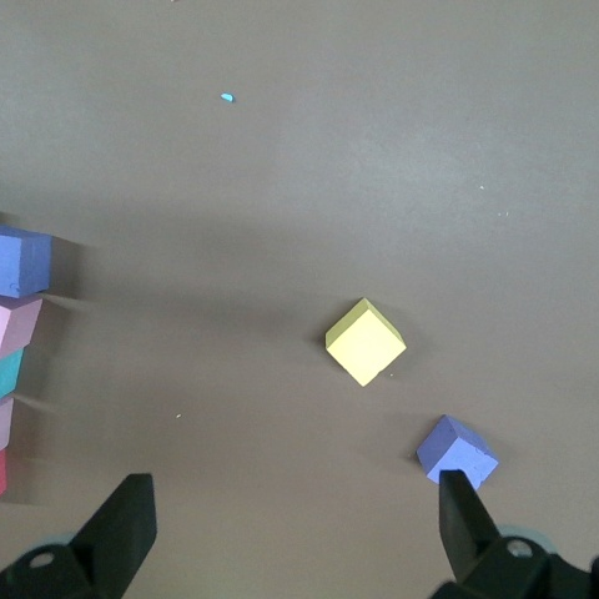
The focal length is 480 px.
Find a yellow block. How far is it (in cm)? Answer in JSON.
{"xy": [365, 342], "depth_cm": 50.2}
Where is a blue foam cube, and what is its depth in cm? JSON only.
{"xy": [453, 446], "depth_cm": 52.9}
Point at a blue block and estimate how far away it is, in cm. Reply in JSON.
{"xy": [4, 258], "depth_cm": 47.9}
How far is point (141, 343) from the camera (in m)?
0.561
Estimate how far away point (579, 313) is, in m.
0.559
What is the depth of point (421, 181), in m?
0.526
